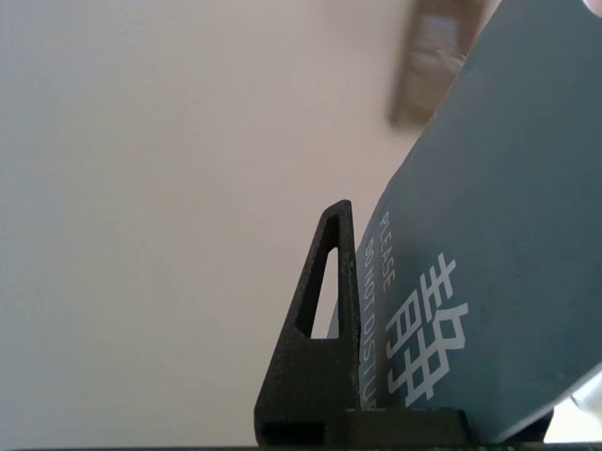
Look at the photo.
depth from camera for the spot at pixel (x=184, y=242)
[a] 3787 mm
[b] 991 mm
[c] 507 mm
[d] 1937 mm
c
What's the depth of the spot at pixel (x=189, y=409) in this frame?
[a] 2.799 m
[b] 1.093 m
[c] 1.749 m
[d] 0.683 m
d
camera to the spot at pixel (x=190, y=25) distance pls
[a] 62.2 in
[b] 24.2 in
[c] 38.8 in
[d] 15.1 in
d
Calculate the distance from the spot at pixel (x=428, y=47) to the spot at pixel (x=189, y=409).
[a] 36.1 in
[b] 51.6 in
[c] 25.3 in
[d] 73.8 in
c
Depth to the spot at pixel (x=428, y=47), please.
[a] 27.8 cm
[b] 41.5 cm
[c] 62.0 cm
b
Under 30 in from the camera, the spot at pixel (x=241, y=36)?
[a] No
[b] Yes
b
